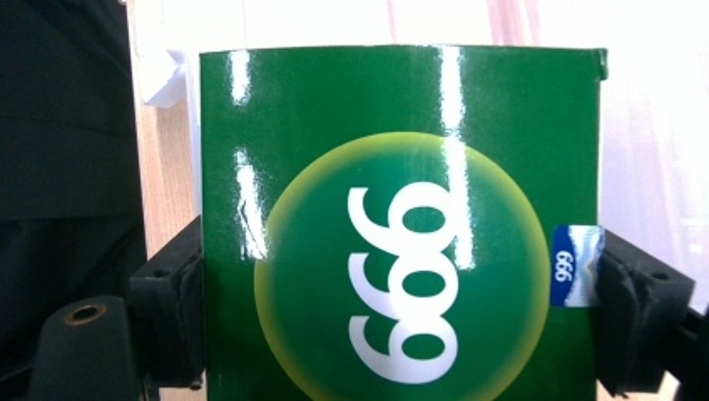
> Report the depth value at the spot at (42, 273).
(A) 8.8 inches
(B) 6.0 inches
(C) 4.1 inches
A
> If I'm looking through this camera, how far away is the green carton at (402, 233)?
(A) 1.4 inches
(B) 2.7 inches
(C) 0.4 inches
(D) 0.7 inches
B
> what depth is the spot at (198, 329) at
(A) 4.5 inches
(B) 11.7 inches
(C) 2.8 inches
(D) 7.3 inches
C
> Kindly provide the distance between the spot at (69, 286) and the green carton at (402, 233).
(A) 15.7 inches
(B) 10.8 inches
B
> Which one is farther, camera-wise: the spot at (69, 286) or the spot at (510, 361)?
(A) the spot at (69, 286)
(B) the spot at (510, 361)
A
> What distance is the spot at (646, 378) from the camera at?
(A) 4.2 inches
(B) 2.7 inches
B
